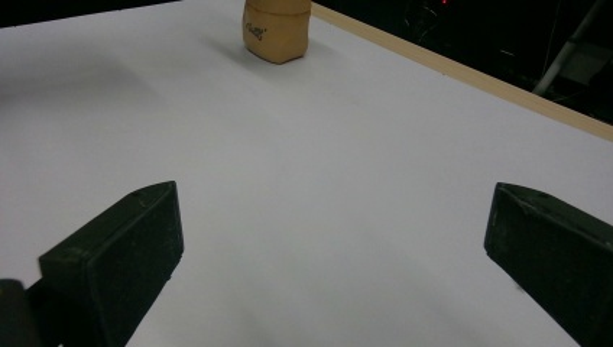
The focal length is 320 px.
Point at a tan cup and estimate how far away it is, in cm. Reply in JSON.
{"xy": [276, 29], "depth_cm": 34.8}
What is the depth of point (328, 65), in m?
0.384
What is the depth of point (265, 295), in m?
0.176
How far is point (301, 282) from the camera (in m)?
0.183
